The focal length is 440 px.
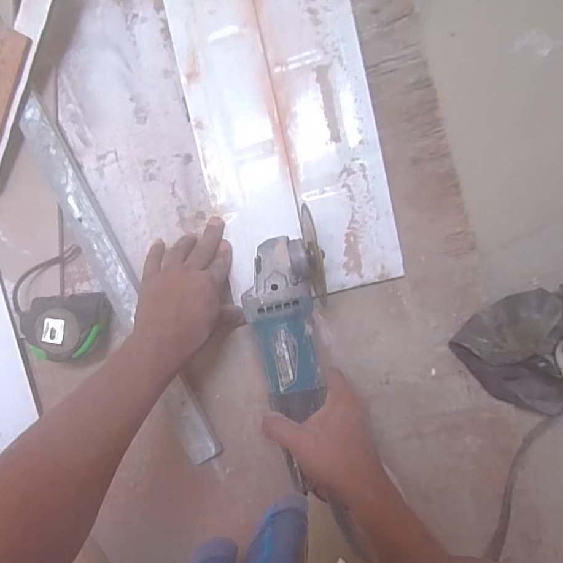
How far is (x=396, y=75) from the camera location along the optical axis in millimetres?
505

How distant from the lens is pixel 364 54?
50.5 centimetres

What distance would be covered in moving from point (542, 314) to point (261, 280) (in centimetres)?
27.4

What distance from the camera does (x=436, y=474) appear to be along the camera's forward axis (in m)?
0.48

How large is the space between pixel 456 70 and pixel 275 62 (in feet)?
0.60

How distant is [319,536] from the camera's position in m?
0.43

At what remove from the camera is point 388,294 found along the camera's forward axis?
49.0cm

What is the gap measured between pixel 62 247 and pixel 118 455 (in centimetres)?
30.3

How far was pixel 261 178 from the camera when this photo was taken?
1.624 feet

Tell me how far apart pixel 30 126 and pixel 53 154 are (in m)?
0.04

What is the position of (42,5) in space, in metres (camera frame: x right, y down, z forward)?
(-0.256, -0.285, 0.476)

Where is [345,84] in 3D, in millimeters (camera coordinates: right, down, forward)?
(59, -194, 491)

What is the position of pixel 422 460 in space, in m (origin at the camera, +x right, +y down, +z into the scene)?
(0.152, 0.201, 0.483)

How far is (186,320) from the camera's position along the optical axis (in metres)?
0.39

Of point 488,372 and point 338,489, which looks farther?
point 488,372

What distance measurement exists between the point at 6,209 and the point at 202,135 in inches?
9.99

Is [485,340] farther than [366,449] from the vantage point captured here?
Yes

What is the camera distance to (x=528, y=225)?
509mm

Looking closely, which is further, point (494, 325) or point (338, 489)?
point (494, 325)

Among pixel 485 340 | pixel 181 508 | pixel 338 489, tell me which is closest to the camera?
pixel 338 489

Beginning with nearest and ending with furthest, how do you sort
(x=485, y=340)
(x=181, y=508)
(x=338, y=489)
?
1. (x=338, y=489)
2. (x=485, y=340)
3. (x=181, y=508)

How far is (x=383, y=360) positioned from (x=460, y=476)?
0.15m

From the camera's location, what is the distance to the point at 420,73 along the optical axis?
1.652 ft
